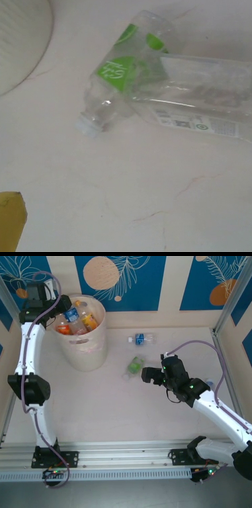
The point at (29, 140) is how far from the camera? Answer in inches.
=> ~15.5 inches
How far does the point at (223, 91) lie from the point of view of this shot? Answer in inches.
=> ~8.3 inches
So which is further, the point at (138, 173) or the point at (151, 79)?
=> the point at (138, 173)
What distance is there between the point at (29, 140) and the point at (175, 44)? Answer in inches.
=> ~9.7 inches
What depth would a depth sensor at the camera report for the point at (132, 106)? Answer in inches.
=> ~10.1 inches
does the camera sit more than 20 inches from the point at (175, 44)
=> no
Find the distance between the point at (222, 187) and the camera. Answer in inches.
=> ~10.6 inches
Can you estimate how far the point at (138, 173) is from the point at (222, 187)? Answer in inches.
=> ~3.8 inches
